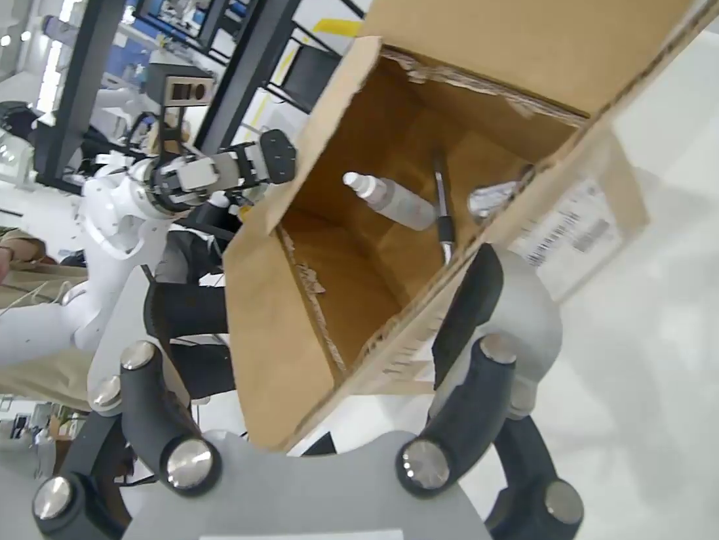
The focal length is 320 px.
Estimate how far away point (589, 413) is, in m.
0.235
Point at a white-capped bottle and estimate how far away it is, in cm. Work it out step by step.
Position in the image: (386, 196)
Edges: (380, 213), (397, 184)
Apparent span = sqrt((397 - 380)^2 + (213 - 184)^2) = 34 px
True span: about 4.0 cm
Distance = focal length * true span / apparent span = 320 * 4.0 / 34 = 37.6 cm
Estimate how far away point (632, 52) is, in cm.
14.0
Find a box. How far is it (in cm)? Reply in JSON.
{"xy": [517, 20], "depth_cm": 19.7}
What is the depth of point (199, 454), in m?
0.061
